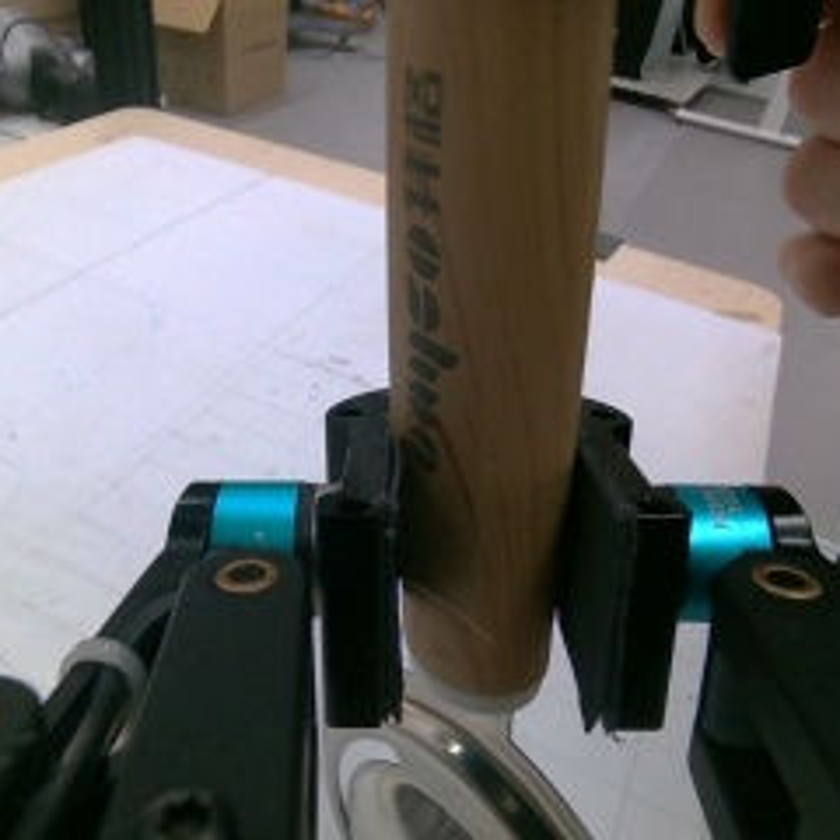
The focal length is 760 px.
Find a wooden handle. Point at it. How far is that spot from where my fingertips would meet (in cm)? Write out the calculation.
Where the fingertips would meet: pixel (464, 470), depth ≈ 11.4 cm
Wooden handle: pixel (498, 61), depth ≈ 6.9 cm
Ahead = object depth - fingertip depth = 6.9 - 11.4 = -4.5 cm
Right of the fingertips ≈ -0.1 cm
Down from the fingertips ≈ -4.0 cm
Distance = √(ahead² + right² + down²) = √((-4.5)² + (-0.1)² + (-4.0)²) = 6.0 cm
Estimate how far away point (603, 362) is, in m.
0.421
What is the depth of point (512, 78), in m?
0.070
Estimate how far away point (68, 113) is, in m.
2.219
